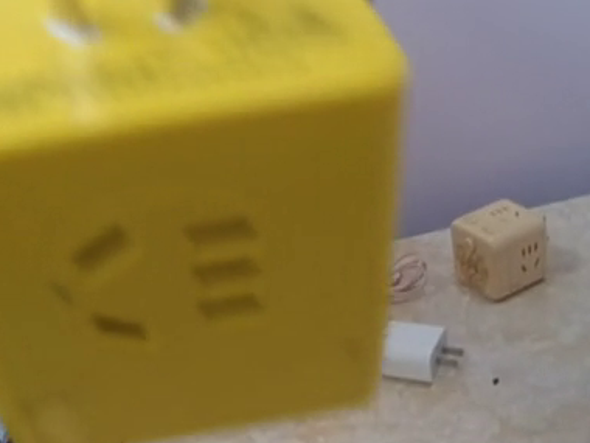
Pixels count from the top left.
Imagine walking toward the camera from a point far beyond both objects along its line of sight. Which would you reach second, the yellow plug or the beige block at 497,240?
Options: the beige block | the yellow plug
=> the yellow plug
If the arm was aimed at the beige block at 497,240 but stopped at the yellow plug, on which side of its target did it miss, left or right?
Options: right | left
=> left
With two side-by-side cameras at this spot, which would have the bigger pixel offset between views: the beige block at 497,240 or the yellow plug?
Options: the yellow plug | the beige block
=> the yellow plug
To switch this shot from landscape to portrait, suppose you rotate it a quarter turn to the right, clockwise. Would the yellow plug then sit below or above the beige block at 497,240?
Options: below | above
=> above
